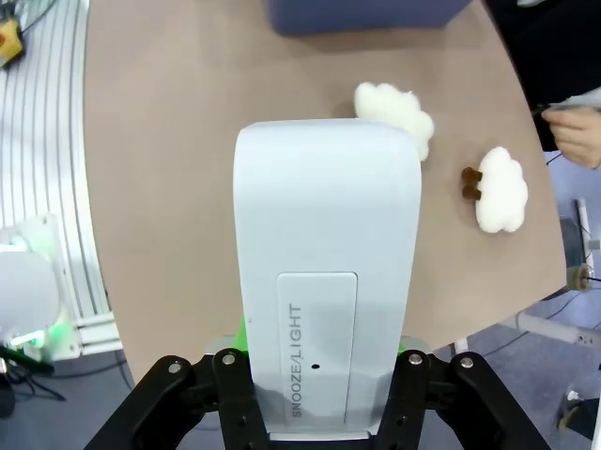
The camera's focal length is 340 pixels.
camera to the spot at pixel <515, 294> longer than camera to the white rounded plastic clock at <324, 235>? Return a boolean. true
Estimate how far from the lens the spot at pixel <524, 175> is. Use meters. That's 0.391 m.
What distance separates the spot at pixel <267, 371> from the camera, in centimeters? Its depth is about 9.5 cm.
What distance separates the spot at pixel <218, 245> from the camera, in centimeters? The camera is 34.9 cm from the spot at pixel <218, 245>.
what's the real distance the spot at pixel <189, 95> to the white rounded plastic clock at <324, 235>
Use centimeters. Best guess: 34.3 cm.
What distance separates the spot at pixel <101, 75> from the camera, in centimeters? Close to 34.4 cm.
